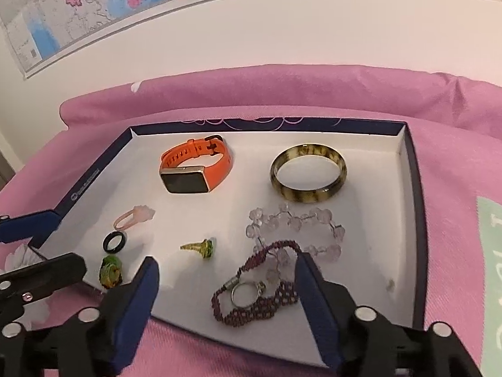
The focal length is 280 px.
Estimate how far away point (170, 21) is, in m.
0.315
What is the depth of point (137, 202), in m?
0.253
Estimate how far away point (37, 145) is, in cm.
85.9
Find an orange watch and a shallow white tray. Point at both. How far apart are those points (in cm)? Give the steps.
Orange watch: pixel (179, 180), depth ≈ 23.1 cm
Shallow white tray: pixel (381, 268), depth ≈ 14.4 cm
Gap in the image plane ≈ 14.4 cm
Depth gap = 23.1 - 14.4 = 8.7 cm
Total distance = sqrt(gap in the image plane^2 + depth gap^2) = sqrt(14.4^2 + 8.7^2) = 16.8 cm
